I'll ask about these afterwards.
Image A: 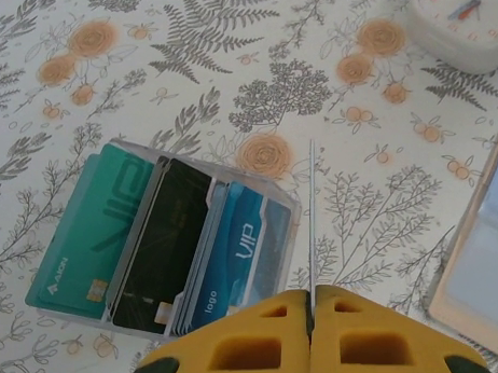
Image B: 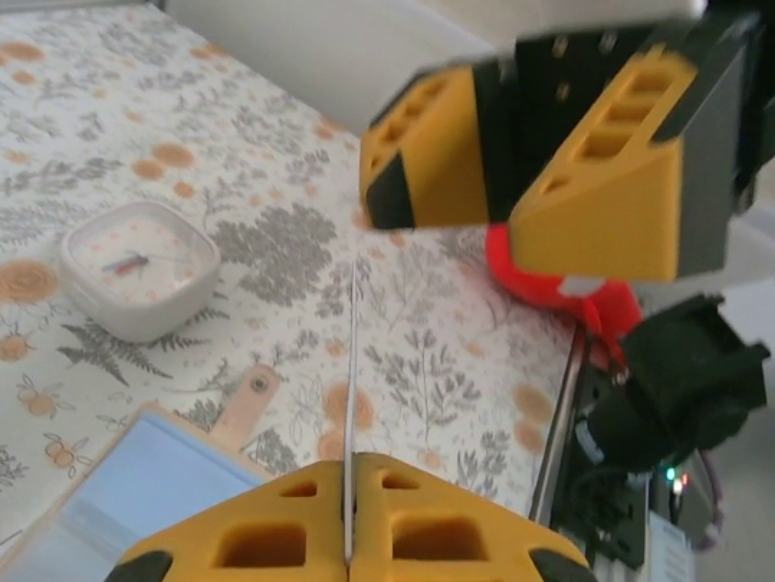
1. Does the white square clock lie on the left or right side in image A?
Right.
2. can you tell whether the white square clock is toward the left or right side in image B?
Left.
